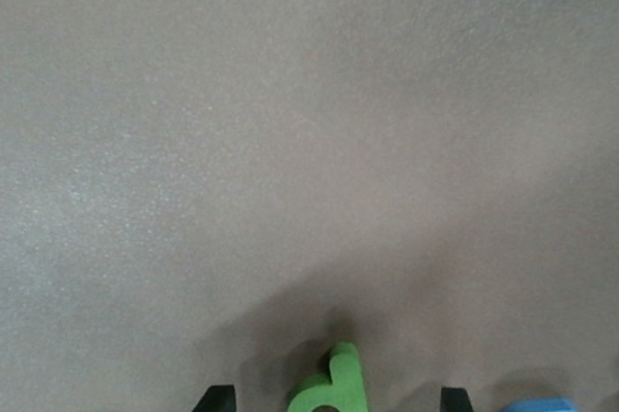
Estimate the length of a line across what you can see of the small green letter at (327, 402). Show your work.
Actual size: about 2.3 cm
Opposite edges: (287, 410), (364, 395)
Size in pixels = sqrt((364 - 287)^2 + (410 - 395)^2) = 78 px
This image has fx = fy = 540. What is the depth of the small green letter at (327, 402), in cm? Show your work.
Distance from the camera = focal length * actual size / size in pixels = 540 * 2.3 / 78 = 15.9 cm
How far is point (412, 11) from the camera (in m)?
0.141
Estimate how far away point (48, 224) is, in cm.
15.0
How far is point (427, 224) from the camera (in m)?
0.153
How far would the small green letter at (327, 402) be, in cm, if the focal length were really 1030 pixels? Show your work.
Distance from the camera = focal length * actual size / size in pixels = 1030 * 2.3 / 78 = 30.4 cm
